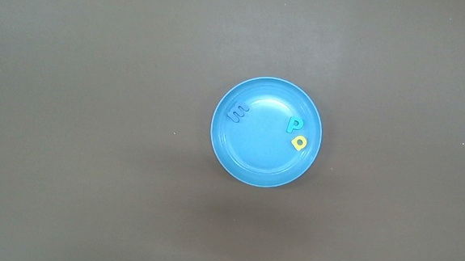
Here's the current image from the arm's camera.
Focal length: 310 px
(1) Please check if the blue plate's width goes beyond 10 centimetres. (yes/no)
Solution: Yes.
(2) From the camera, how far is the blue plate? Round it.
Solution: 57 centimetres.
